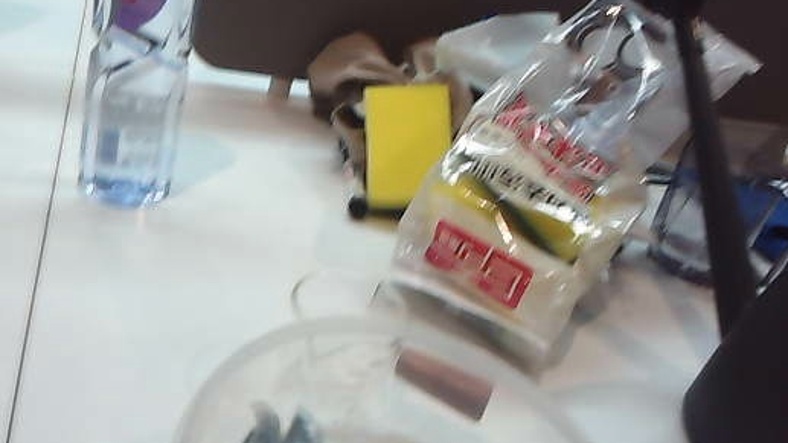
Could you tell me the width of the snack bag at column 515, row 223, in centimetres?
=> Probably around 12.8 centimetres.
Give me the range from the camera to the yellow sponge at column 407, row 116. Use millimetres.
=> Depth: 551 millimetres.
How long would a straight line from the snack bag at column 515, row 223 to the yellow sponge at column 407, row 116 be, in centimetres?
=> Roughly 15.4 centimetres in a straight line.
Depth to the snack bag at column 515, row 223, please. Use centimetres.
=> 42.8 centimetres or so.
